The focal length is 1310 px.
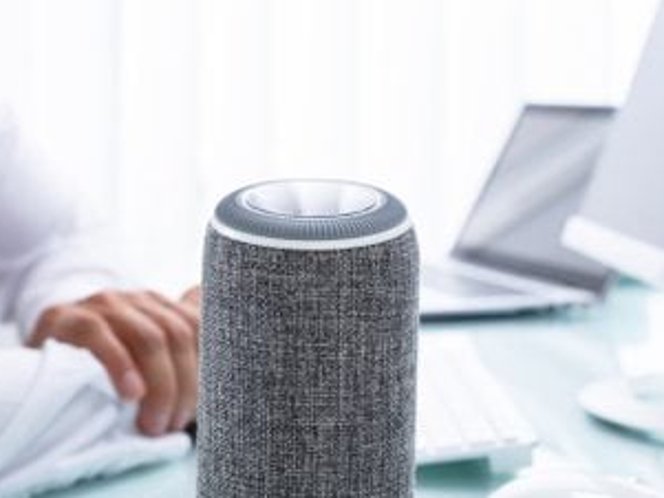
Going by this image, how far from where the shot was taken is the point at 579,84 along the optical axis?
223 centimetres

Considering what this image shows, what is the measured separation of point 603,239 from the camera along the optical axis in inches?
44.3

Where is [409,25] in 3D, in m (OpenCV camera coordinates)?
(0.13, -0.38, 2.20)

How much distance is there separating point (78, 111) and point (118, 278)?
87 centimetres

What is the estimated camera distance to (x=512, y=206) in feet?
5.37

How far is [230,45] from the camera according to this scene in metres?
2.20

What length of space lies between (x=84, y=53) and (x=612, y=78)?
0.89 m

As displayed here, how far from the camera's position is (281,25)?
220cm

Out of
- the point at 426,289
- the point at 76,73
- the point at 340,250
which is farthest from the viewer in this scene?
the point at 76,73

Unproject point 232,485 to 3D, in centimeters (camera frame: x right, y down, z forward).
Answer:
(-4, 9, 49)

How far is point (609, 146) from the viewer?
1.18 meters

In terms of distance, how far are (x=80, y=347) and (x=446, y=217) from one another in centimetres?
133

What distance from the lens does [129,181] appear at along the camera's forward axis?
221cm

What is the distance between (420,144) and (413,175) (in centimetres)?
5

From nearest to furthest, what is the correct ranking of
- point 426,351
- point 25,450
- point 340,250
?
point 340,250 → point 25,450 → point 426,351

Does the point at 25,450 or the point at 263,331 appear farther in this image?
the point at 25,450

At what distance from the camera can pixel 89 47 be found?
2194mm

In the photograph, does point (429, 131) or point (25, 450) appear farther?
point (429, 131)

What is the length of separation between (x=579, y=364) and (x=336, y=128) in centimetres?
110

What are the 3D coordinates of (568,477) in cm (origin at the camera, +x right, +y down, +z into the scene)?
(12, 12, 70)

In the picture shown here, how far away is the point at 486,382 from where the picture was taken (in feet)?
3.16

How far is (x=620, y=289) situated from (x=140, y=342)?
0.79 m

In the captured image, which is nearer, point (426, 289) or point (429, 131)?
point (426, 289)
